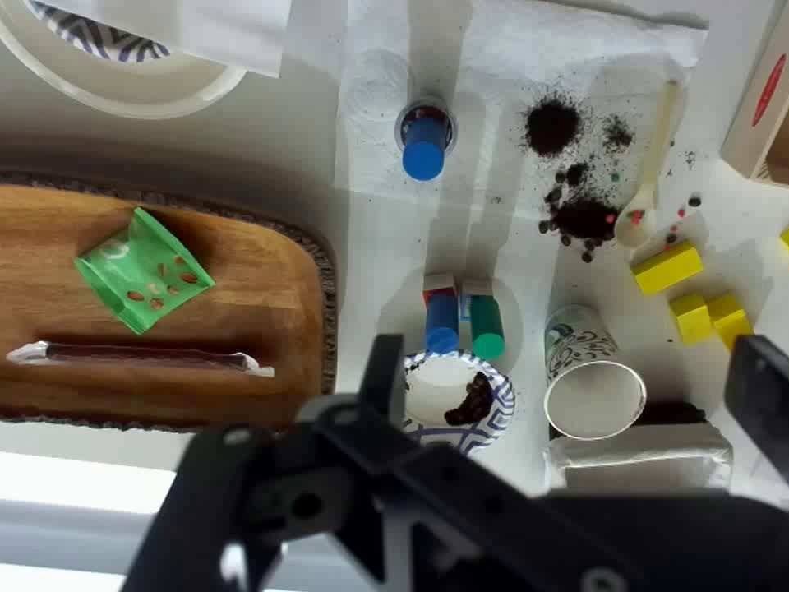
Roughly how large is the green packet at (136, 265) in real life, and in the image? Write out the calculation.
True size ~ 8.1 cm
Endpoints: (111, 236), (173, 309)
Size in pixels = sqrt((173 - 111)**2 + (309 - 236)**2) = 96 px
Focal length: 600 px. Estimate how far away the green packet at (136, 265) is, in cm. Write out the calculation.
Depth = focal length * true size / size in pixels = 600 * 8.1 / 96 = 50.6 cm
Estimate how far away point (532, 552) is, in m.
0.074
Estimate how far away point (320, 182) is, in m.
0.535
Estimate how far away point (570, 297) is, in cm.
59.7
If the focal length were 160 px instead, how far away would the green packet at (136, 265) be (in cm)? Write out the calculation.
Depth = focal length * true size / size in pixels = 160 * 8.1 / 96 = 13.5 cm
